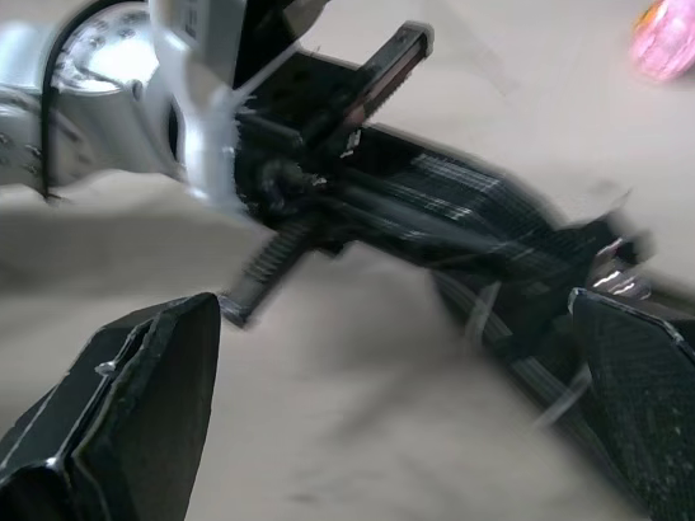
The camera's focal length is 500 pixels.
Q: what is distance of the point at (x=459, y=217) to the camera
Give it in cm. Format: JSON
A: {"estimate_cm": 13.9}
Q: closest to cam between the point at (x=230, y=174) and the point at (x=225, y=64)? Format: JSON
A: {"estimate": "point at (x=225, y=64)"}
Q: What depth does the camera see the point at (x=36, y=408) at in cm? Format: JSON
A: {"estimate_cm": 6.1}
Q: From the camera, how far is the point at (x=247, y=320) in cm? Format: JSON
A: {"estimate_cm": 16.4}
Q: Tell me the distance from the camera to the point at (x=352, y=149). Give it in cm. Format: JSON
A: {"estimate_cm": 16.5}
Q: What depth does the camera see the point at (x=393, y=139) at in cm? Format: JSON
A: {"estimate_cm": 16.4}
